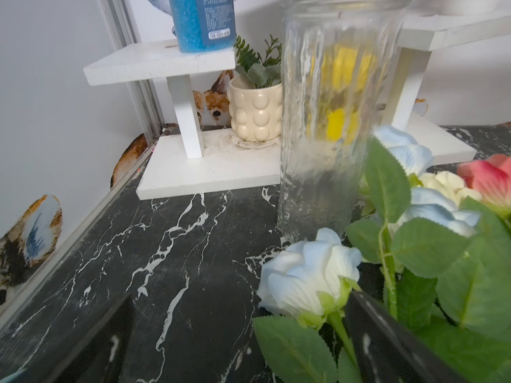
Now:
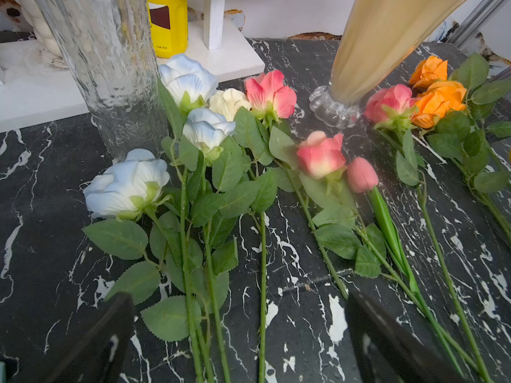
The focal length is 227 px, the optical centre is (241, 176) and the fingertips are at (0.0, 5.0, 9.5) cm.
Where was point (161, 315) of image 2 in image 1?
out of view
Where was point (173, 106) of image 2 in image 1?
[395, 177]
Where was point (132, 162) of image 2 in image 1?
[323, 243]
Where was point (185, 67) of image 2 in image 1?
[391, 140]
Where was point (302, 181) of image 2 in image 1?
out of view
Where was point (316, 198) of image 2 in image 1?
out of view
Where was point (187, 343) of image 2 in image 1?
out of view
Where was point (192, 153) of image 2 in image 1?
[419, 248]
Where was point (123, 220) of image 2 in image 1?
[307, 326]
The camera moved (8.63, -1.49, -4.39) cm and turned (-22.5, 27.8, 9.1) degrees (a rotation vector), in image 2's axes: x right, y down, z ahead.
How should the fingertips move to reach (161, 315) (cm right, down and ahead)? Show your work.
Same point in image 1: out of view, so can't triangulate
Depth ≈ 20.2 cm
Right of the camera ≈ -7.2 cm
Down from the camera ≈ 11.6 cm
From the fingertips = (right, down, depth) − fingertips = (-7.2, 11.6, 20.2) − (0.0, 5.0, 9.5) = (-7.2, 6.6, 10.7) cm
Would closing now pinch that exact spot? no
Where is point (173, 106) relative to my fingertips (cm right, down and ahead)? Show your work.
Same point in image 1: (395, 177)
Lens distortion: small
With the camera's turn undone = (395, 177) rotated by (22.5, -27.8, -9.1) degrees = (264, 75)
Shift in x = 264 − 173 = 91 px
Pixels from centre = 264 − 241 = 23 px
Depth = (focal length × move right − pixels from centre × move ahead) / shift = (227 × 8.63 − 23 × (-4.39)) / 91 = (1959.01 − (-100.97)) / 91 = 2059.98 / 91 = 22.6 cm
Right of the camera ≈ -6.8 cm
Down from the camera ≈ -6.6 cm
From the fingertips = (right, down, depth) − fingertips = (-6.8, -6.6, 22.6) − (0.0, 5.0, 9.5) = (-6.8, -11.6, 13.1) cm
Would closing now pinch that exact spot? no
